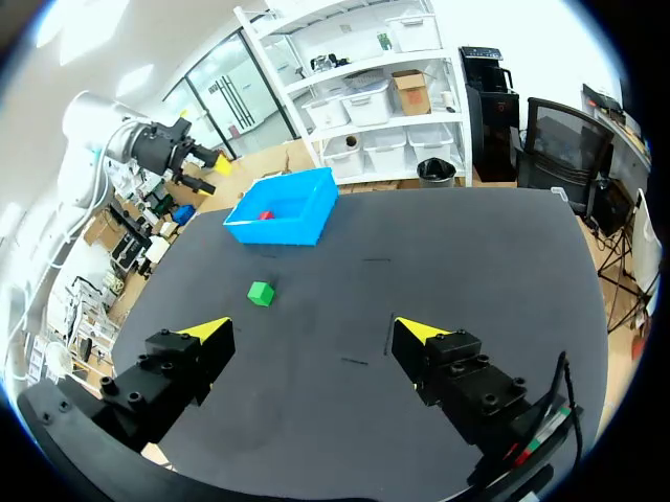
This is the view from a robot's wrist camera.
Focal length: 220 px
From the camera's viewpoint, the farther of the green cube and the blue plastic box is the blue plastic box.
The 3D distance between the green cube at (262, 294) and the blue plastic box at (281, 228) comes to 128mm.
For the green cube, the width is 45mm.
